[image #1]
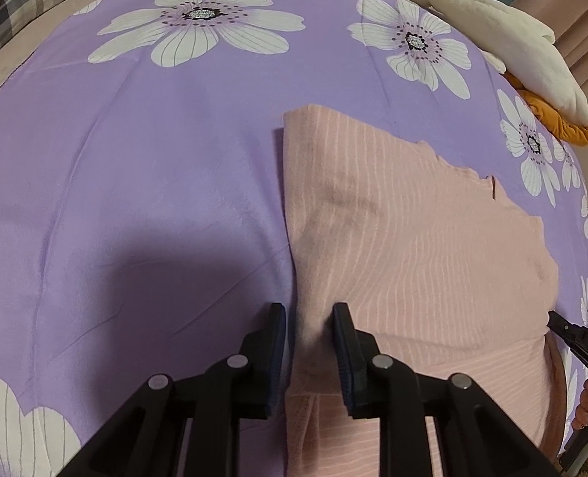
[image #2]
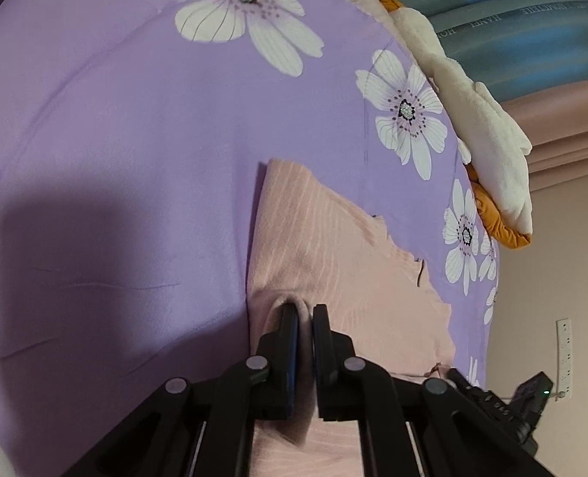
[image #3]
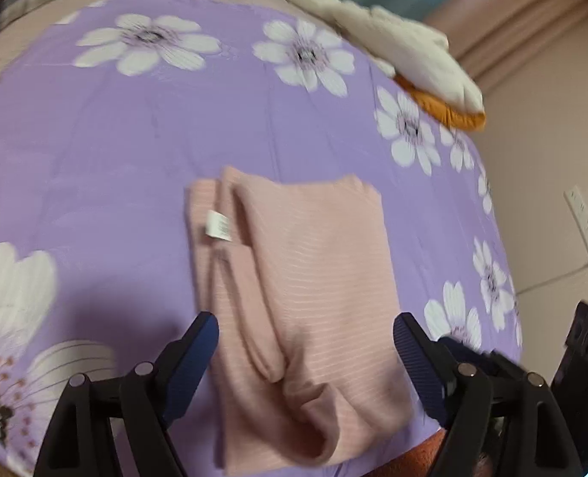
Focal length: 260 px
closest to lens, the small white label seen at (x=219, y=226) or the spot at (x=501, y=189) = the small white label seen at (x=219, y=226)
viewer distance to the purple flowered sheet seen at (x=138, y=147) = 20.5 cm
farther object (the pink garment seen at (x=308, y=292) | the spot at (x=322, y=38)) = the spot at (x=322, y=38)
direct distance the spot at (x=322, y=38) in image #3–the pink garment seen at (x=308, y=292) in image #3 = 57.3 cm
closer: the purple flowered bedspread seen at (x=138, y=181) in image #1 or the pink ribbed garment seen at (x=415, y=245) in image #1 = the purple flowered bedspread
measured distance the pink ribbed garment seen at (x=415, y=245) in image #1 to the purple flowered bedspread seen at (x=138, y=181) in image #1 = 16.2 cm
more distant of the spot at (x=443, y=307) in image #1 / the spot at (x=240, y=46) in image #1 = the spot at (x=240, y=46) in image #1
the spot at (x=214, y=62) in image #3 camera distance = 33.0 cm
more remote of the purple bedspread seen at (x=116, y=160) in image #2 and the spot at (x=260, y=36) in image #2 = the spot at (x=260, y=36) in image #2
